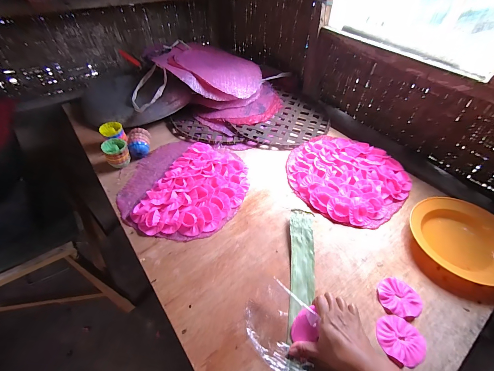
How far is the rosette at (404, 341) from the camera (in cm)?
44.4
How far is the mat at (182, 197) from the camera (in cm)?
67.4
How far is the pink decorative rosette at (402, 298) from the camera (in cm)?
49.4
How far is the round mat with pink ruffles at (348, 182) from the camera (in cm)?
70.6
